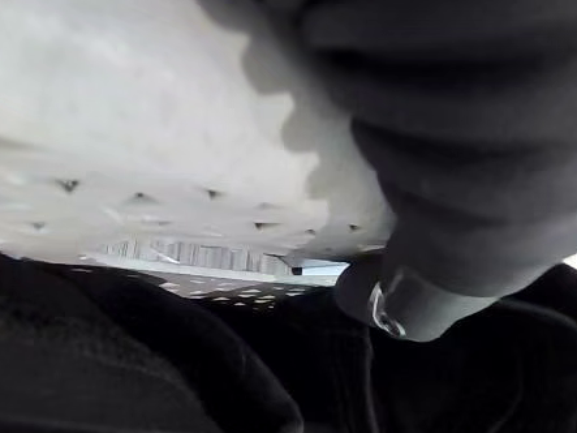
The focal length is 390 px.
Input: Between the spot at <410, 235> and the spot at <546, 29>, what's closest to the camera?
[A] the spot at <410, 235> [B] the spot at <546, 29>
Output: [B]
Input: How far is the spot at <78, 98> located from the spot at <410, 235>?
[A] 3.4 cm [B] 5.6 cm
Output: [B]
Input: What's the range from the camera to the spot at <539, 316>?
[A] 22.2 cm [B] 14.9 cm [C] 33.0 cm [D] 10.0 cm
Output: [D]
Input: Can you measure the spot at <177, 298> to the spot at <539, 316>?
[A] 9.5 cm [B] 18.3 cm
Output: [A]
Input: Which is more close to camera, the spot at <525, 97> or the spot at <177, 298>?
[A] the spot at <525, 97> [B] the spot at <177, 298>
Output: [A]
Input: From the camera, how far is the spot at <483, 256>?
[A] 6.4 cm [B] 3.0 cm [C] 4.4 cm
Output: [A]
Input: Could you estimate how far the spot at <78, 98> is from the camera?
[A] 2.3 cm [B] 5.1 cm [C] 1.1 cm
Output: [B]
